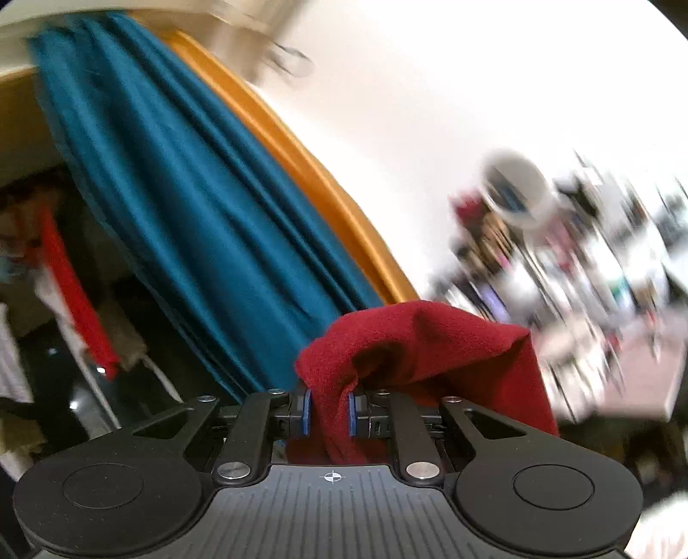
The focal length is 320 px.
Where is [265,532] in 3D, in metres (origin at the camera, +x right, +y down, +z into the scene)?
(-0.010, 0.037, 0.041)

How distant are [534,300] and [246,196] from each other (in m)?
0.688

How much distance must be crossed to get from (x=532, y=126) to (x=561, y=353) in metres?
0.574

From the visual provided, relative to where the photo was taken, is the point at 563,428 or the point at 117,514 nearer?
the point at 117,514

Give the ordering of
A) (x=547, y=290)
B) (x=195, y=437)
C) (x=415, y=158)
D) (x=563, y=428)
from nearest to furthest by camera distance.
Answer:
(x=195, y=437) → (x=563, y=428) → (x=547, y=290) → (x=415, y=158)

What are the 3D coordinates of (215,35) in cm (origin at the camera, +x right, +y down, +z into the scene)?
(-53.9, -126.3, 107.5)

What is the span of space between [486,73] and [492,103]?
98mm

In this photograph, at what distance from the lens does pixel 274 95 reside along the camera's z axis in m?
1.094

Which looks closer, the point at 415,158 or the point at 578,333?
the point at 578,333

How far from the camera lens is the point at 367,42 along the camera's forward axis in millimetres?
818

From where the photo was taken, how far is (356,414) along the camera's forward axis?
0.321ft

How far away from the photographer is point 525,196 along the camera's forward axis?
26.47 inches

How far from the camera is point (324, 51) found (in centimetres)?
91.3

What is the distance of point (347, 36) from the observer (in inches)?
33.22

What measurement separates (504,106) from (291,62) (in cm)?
80.7

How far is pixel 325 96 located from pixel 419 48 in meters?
0.385

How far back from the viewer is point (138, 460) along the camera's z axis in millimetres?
54

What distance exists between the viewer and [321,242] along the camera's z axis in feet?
1.572

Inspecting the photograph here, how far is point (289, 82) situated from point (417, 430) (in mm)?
1312

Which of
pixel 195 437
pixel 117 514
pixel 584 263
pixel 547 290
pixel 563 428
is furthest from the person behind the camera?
pixel 547 290

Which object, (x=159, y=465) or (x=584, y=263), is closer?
(x=159, y=465)

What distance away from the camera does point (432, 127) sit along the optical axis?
0.812 m

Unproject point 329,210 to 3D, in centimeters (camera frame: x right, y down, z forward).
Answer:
(0.2, -19.4, 67.6)
